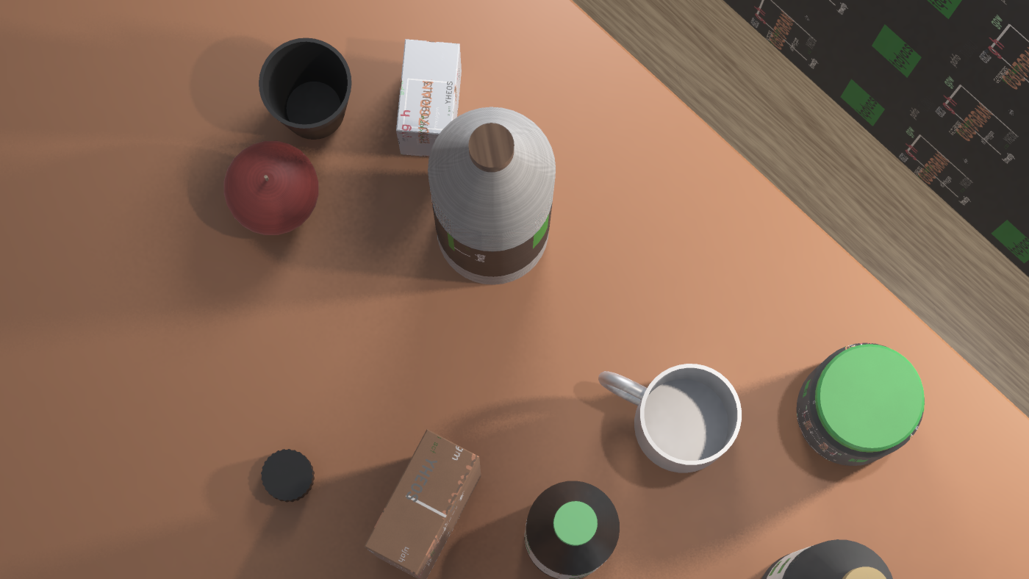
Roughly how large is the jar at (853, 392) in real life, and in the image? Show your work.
Physical span ~ 8.4 cm
Edge pixels: (834, 352), (885, 455)
Span in the image = sqrt((885 - 834)**2 + (455 - 352)**2) = 115 px
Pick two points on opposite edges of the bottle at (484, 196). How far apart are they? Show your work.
Physical span ~ 8.4 cm
Edge pixels: (431, 196), (553, 196)
Span in the image = 553 - 431 = 122 px
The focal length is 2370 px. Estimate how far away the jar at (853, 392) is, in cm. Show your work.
Depth = focal length * physical span / span in the image = 2370 * 8.4 / 115 = 173.1 cm
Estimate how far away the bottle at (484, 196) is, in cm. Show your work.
Depth = focal length * physical span / span in the image = 2370 * 8.4 / 122 = 163.2 cm
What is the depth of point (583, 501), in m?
1.666
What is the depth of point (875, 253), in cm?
277.4
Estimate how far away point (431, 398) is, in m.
1.840
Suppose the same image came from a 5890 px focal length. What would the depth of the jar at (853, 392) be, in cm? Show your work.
Depth = focal length * physical span / span in the image = 5890 * 8.4 / 115 = 430.2 cm
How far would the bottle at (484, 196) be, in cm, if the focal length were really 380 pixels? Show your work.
Depth = focal length * physical span / span in the image = 380 * 8.4 / 122 = 26.2 cm
